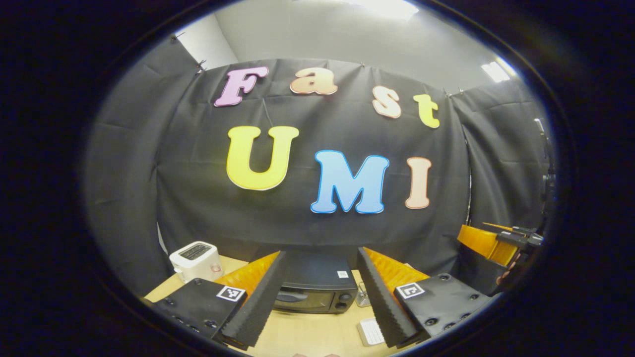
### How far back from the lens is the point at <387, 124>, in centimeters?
~74.2 cm

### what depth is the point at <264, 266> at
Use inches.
~4.4 in

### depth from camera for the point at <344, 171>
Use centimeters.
~72.0 cm

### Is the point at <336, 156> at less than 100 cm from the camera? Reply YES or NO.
YES

